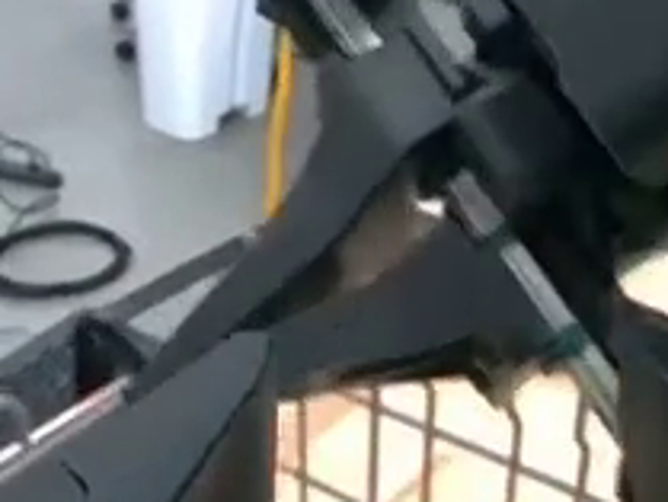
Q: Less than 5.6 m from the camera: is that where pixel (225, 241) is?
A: Yes
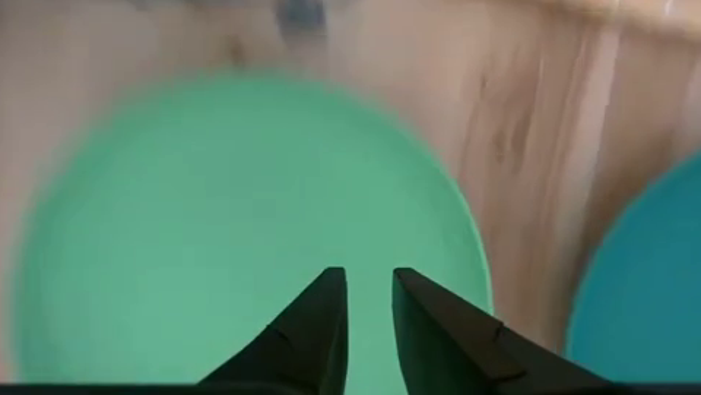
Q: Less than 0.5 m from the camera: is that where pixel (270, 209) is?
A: Yes
